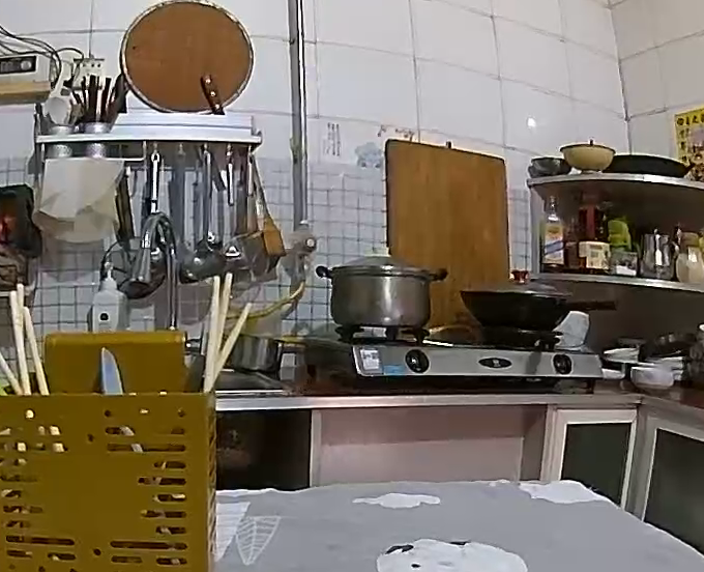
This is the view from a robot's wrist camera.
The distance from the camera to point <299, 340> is 1.71 metres.
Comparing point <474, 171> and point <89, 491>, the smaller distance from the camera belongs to point <89, 491>.
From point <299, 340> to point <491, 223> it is 0.77 metres.
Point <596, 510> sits 0.57 metres from the camera.
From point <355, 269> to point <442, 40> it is 1.01 metres.
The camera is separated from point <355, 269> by 1.51 metres.
